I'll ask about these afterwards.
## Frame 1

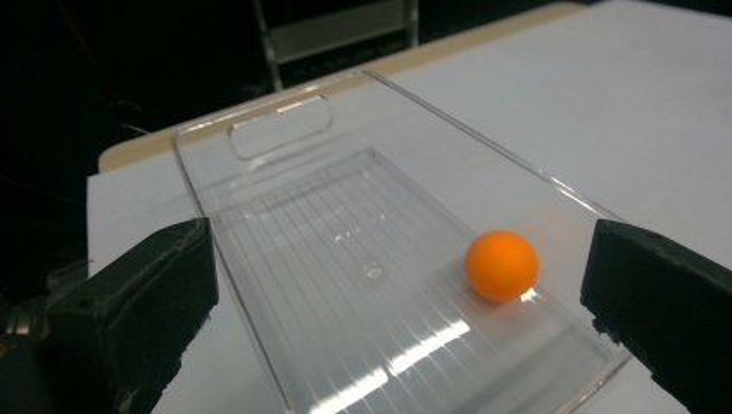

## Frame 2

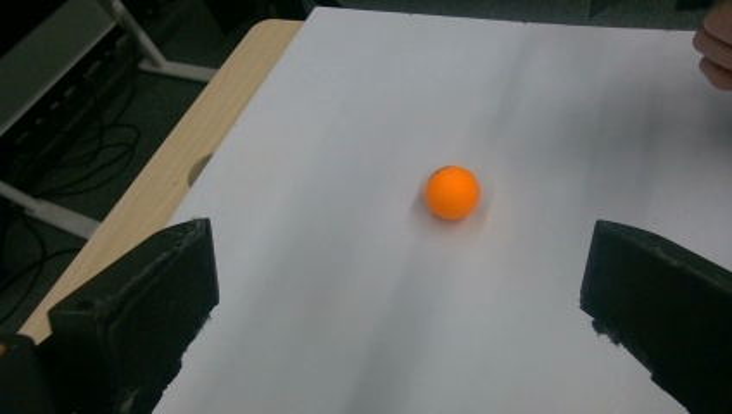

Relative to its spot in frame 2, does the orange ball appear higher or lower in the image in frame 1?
lower
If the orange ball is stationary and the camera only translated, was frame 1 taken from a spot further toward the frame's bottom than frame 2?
no
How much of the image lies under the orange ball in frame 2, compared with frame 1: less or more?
more
